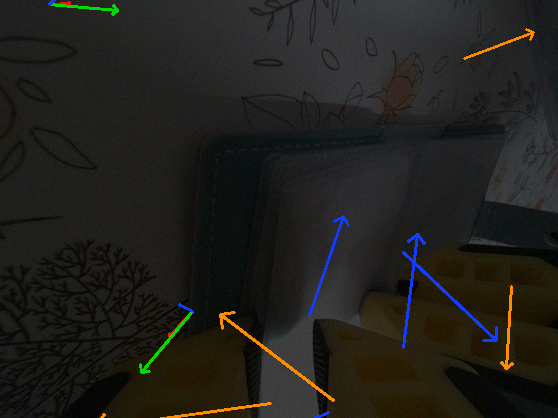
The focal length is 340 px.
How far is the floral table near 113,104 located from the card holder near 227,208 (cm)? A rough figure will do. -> Roughly 3 centimeters in a straight line.
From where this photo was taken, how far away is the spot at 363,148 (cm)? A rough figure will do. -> Roughly 11 centimeters.
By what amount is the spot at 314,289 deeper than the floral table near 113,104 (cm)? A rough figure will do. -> The spot at 314,289 sits 6 centimeters further back.
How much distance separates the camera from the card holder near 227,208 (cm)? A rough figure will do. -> It's about 8 centimeters away.
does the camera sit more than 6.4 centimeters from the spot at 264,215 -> Yes
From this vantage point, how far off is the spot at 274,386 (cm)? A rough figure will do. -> The camera is 12 centimeters from the spot at 274,386.
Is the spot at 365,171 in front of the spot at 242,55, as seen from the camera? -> No
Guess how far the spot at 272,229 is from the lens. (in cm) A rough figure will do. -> It's 9 centimeters away.
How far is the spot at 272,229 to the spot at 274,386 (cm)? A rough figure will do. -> approx 6 centimeters
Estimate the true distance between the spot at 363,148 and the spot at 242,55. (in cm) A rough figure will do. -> Close to 5 centimeters.
